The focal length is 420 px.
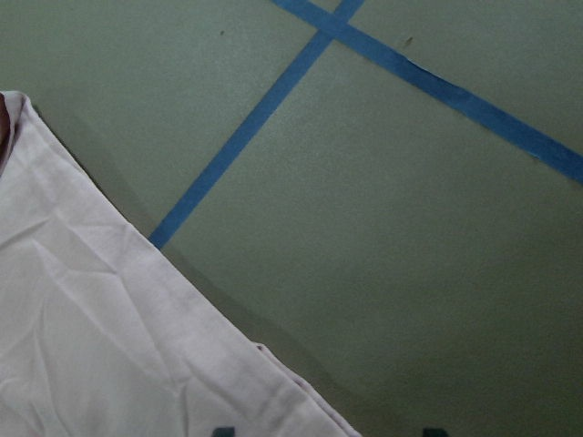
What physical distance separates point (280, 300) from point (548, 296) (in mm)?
105

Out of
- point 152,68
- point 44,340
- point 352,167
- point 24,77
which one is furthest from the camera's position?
point 24,77

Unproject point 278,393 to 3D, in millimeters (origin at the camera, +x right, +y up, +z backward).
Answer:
(-6, -74, -176)

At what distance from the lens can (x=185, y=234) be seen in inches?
8.20

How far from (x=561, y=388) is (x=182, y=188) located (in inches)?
7.16

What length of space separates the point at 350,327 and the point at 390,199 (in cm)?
5.7

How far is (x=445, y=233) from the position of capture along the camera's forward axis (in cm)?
17.2

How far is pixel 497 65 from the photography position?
0.18 m

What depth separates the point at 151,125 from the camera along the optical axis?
23.0 centimetres

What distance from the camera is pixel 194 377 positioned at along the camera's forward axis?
7.41 inches

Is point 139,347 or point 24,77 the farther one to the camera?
point 24,77

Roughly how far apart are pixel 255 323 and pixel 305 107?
0.10 m

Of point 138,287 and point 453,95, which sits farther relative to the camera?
point 138,287

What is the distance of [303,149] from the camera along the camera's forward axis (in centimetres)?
20.0

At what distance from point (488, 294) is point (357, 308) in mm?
51

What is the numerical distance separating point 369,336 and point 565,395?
0.07 metres

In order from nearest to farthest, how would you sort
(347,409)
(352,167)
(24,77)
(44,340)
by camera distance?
1. (347,409)
2. (352,167)
3. (44,340)
4. (24,77)

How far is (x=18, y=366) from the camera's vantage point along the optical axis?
0.22 m

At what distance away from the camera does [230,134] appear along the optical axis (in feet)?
0.70

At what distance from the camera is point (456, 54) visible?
18.8 centimetres

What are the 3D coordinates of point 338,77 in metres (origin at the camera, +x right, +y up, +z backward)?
(0.022, 0.067, -0.203)

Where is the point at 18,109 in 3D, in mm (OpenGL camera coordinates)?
(-170, 67, -260)
